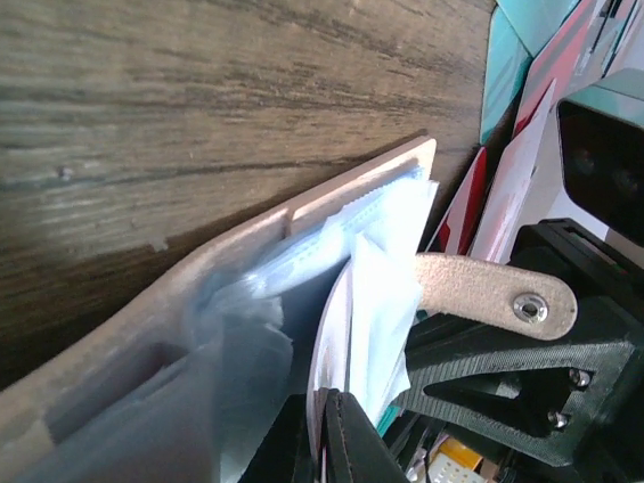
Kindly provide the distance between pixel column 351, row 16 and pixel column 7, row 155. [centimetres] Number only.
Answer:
5.1
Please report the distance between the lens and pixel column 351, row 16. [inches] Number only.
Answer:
2.7
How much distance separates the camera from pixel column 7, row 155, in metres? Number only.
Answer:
0.037
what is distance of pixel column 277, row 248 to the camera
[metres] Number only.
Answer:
0.073
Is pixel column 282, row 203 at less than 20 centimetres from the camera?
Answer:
Yes.
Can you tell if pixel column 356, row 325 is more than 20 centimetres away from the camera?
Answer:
No.
